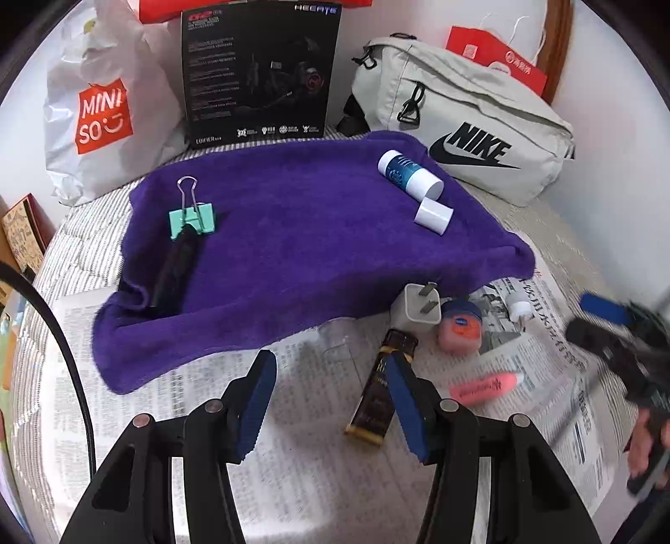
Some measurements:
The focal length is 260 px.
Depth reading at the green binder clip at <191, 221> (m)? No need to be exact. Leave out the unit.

0.20

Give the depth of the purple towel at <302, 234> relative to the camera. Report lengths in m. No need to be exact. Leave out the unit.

0.21

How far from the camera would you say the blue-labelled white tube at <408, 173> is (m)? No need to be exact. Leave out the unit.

0.25

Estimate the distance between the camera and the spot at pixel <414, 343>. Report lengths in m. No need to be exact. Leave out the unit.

0.16

